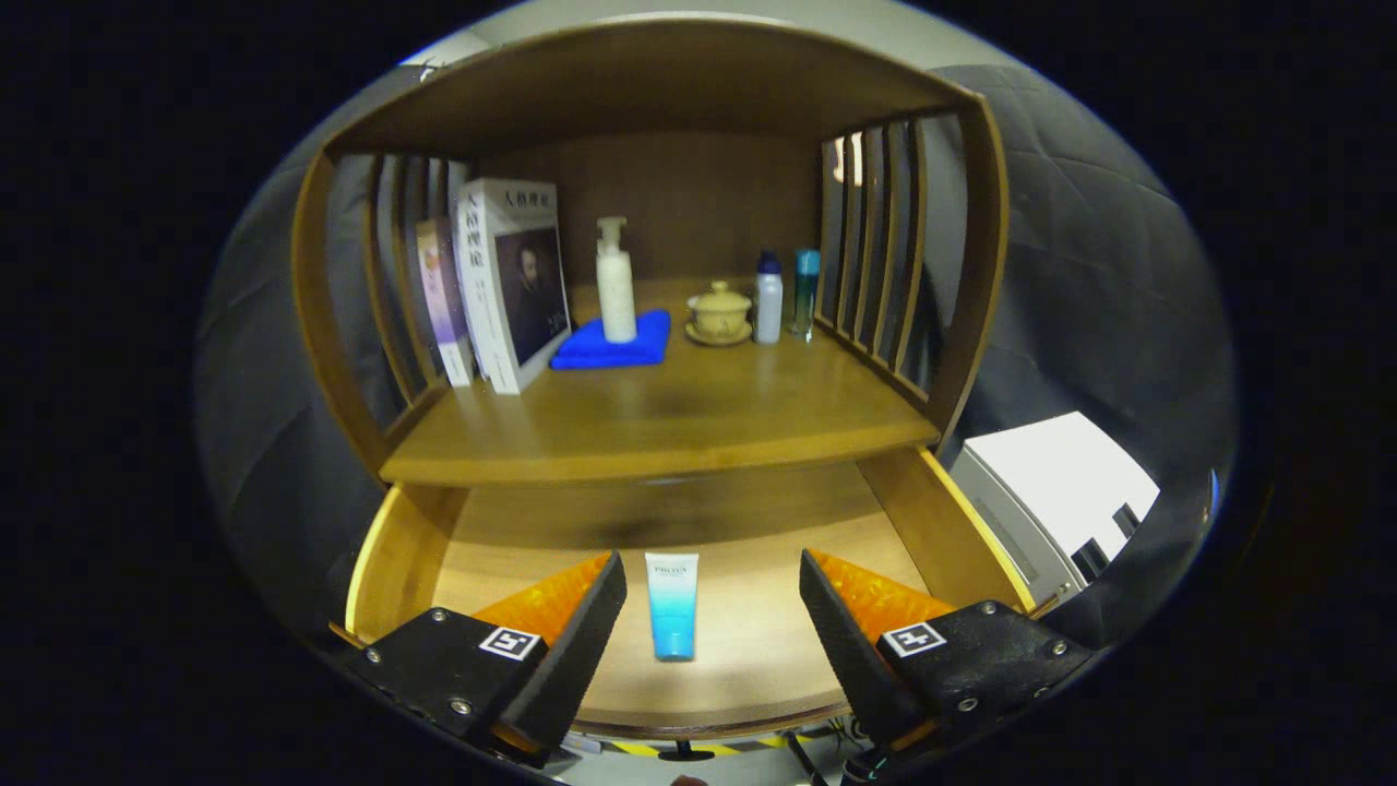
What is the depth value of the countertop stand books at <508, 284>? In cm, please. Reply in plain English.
The camera sees the countertop stand books at <508, 284> at a depth of 30.3 cm.
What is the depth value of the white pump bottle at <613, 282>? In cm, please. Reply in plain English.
The camera sees the white pump bottle at <613, 282> at a depth of 39.4 cm.
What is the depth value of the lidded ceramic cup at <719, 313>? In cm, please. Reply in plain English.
The camera sees the lidded ceramic cup at <719, 313> at a depth of 41.3 cm.
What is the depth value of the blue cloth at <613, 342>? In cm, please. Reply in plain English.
The camera sees the blue cloth at <613, 342> at a depth of 42.3 cm.
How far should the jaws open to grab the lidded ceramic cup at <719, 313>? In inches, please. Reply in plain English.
Side to side, the width of the lidded ceramic cup at <719, 313> is about 2.8 in.
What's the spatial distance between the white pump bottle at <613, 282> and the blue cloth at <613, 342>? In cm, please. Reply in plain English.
The distance from the white pump bottle at <613, 282> to the blue cloth at <613, 342> is 8.5 cm.
